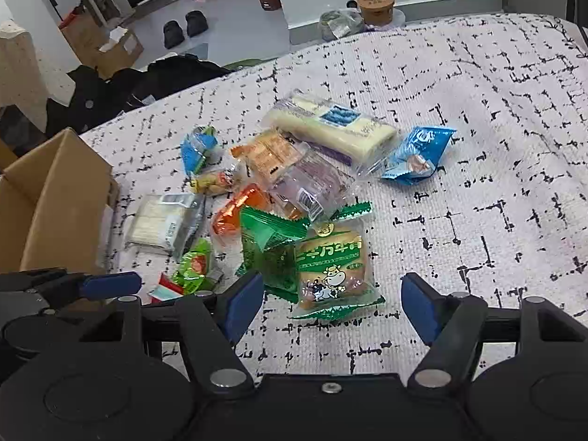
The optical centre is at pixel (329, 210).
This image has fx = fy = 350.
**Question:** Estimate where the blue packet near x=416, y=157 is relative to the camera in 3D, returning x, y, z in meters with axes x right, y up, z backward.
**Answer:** 0.061, 0.026, -0.244

